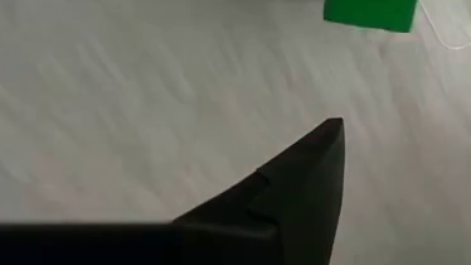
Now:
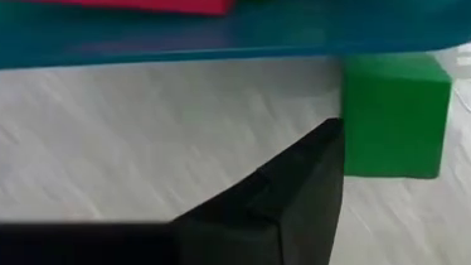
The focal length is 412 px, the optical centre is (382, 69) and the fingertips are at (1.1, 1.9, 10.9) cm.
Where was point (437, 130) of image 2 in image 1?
out of view
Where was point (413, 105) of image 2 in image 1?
out of view
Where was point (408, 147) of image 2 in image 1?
[386, 3]
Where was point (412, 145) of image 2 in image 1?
[389, 2]
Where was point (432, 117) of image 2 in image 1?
out of view
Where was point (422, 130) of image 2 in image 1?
out of view
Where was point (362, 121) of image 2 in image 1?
out of view
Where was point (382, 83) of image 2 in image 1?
out of view
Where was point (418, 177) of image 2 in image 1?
[393, 28]
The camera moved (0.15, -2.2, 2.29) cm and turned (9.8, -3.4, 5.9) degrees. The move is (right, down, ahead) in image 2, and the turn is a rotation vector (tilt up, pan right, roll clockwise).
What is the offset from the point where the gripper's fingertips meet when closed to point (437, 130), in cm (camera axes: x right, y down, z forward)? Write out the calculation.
In image 1: out of view, so can't triangulate
Depth by eye ≈ 11.9 cm
Right of the camera = (x - centre x) × depth / focal length = (437 - 382) × 11.9 / 412 = 1.6 cm
Down from the camera = (y - centre y) × depth / focal length = (130 - 69) × 11.9 / 412 = 1.8 cm
From the fingertips = (right, down, depth) - fingertips = (1.6, 1.8, 11.9) - (1.1, 1.9, 10.9) = (0.5, -0.1, 1.0) cm
Is that point where the fingertips would close? maybe
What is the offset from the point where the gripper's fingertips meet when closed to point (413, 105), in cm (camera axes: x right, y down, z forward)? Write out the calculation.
In image 1: out of view, so can't triangulate
Depth by eye ≈ 11.7 cm
Right of the camera = (x - centre x) × depth / focal length = (413 - 382) × 11.7 / 412 = 0.9 cm
Down from the camera = (y - centre y) × depth / focal length = (105 - 69) × 11.7 / 412 = 1.0 cm
From the fingertips = (right, down, depth) - fingertips = (0.9, 1.0, 11.7) - (1.1, 1.9, 10.9) = (-0.2, -0.9, 0.8) cm
Is that point where the fingertips would close? maybe
